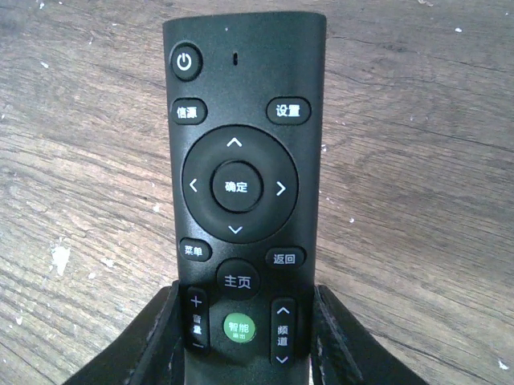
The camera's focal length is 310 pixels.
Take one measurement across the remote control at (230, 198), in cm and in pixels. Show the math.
Actual size ≈ 3.7 cm
Endpoints: (173, 198), (317, 198)
Size in the image = 317 − 173 = 144 px
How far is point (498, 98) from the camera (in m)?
0.163
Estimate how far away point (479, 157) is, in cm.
16.1
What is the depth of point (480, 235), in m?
0.156
